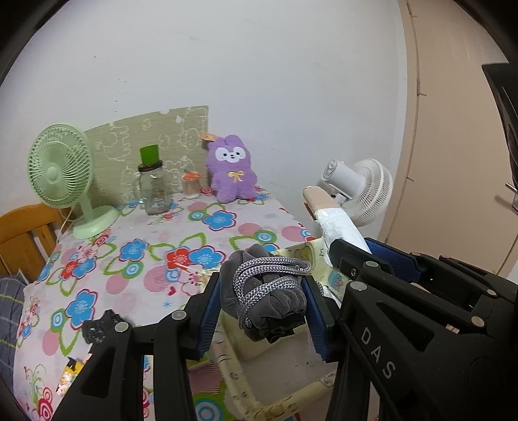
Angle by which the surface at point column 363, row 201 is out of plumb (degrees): 26°
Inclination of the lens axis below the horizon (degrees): 28°
